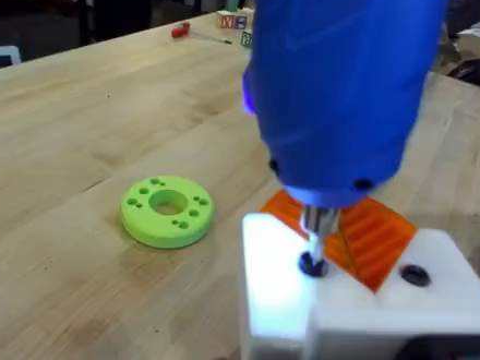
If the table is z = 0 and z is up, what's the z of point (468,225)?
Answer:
0 millimetres
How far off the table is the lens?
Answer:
281 millimetres
